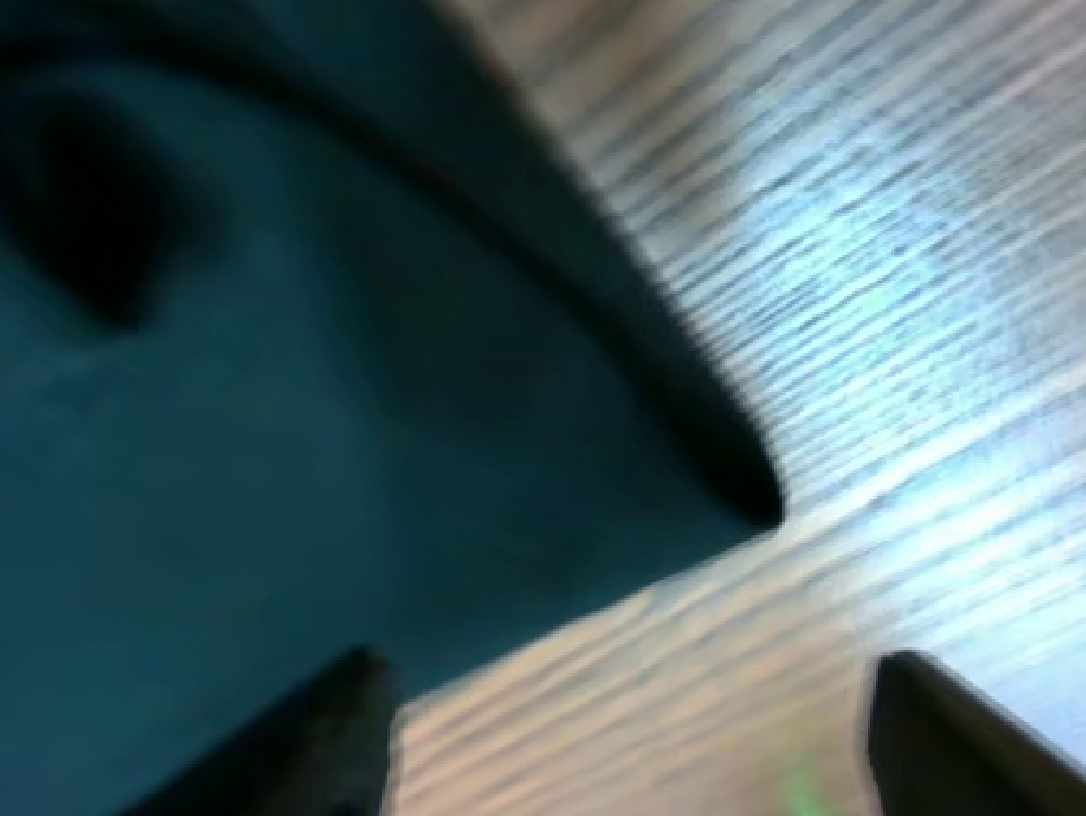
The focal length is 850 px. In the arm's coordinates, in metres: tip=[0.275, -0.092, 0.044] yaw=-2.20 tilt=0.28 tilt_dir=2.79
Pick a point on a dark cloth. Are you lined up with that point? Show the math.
Dark cloth: pixel (268, 404)
Where the gripper would land: (605, 404)
Offset right in the picture ≈ -0.051 m
Offset up in the picture ≈ 0.002 m
Picture right, in the arm's axes = (cos(yaw), sin(yaw)) = (cos(-2.20), sin(-2.20)) = (-0.589, -0.808)
Picture up, in the arm's axes = (-sin(yaw), cos(yaw)) = (0.808, -0.589)
Move = offset right * picture right + offset up * picture up = -0.051 * (-0.589, -0.808) + 0.002 * (0.808, -0.589) = (0.032, 0.040) m
New position = tip + move = (0.275, -0.092) + (0.032, 0.040) = (0.307, -0.052) m
Length of the move = sqrt(0.032^2 + 0.040^2) = 0.051 m
Lined up (within 0.02 m)? 0.051 >= 0.02, so no
